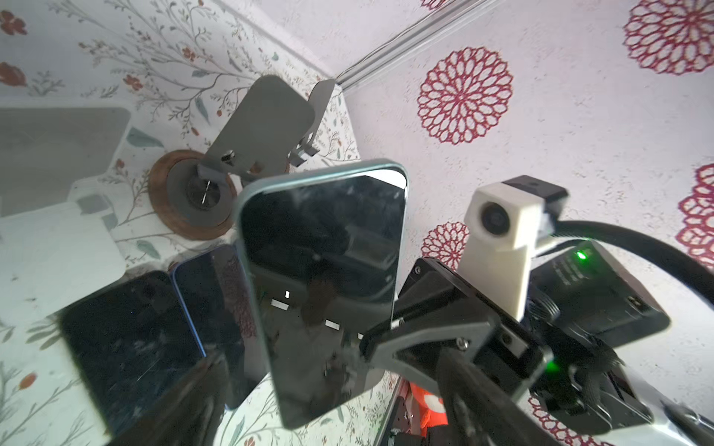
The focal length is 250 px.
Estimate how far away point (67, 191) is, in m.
0.15
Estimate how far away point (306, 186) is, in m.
0.09
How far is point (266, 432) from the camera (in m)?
0.28
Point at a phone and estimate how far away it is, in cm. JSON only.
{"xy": [321, 222], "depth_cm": 9.7}
